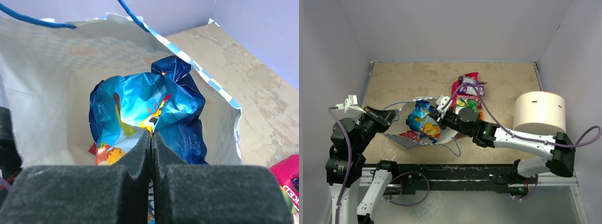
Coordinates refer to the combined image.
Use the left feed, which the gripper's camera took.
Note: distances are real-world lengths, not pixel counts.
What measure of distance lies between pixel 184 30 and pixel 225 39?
0.17 metres

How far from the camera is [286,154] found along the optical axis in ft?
1.47

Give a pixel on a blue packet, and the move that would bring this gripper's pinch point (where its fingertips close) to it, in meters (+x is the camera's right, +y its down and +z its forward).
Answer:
(145,103), offset (-0.005, -0.026, 0.010)

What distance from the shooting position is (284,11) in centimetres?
53.6

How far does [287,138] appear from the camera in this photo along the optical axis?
473 mm

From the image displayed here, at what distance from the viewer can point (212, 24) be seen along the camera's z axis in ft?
2.46

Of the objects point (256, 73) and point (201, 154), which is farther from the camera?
point (256, 73)

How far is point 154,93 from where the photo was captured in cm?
16.1

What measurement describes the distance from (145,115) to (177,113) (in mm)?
28

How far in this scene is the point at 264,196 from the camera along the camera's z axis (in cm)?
3.1

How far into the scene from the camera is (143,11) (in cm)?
60.0

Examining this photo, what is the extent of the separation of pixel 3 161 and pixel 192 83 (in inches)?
14.20

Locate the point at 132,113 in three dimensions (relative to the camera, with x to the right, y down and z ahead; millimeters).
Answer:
(-17, 0, 156)

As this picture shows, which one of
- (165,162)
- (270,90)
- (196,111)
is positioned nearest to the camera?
(165,162)

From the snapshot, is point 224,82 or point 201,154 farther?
point 224,82

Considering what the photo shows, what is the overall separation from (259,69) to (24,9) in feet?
2.30

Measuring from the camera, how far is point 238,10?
0.66m

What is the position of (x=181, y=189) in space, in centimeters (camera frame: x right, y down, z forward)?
(0.5, 1.3, 3.2)
